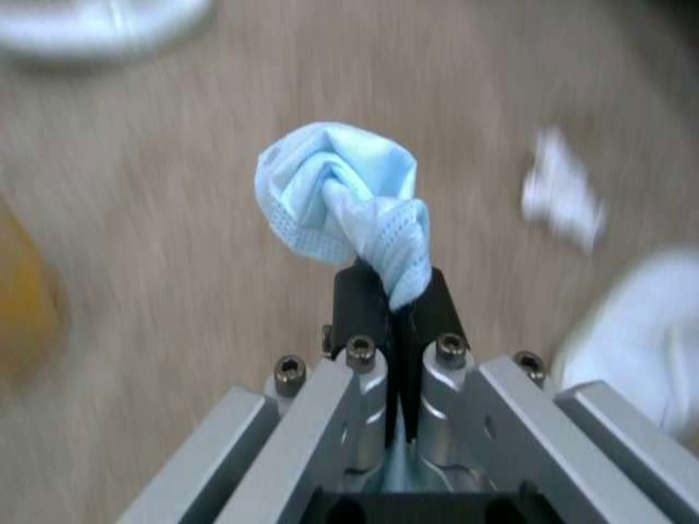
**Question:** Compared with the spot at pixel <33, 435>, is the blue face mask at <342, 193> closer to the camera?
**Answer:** Yes.

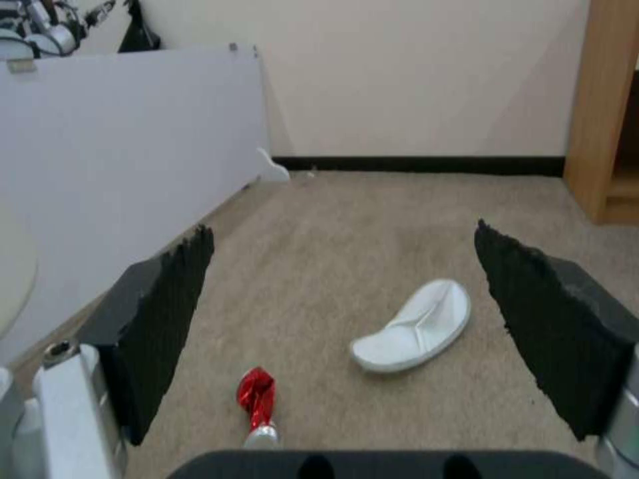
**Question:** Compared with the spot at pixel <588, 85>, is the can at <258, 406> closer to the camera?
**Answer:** Yes.

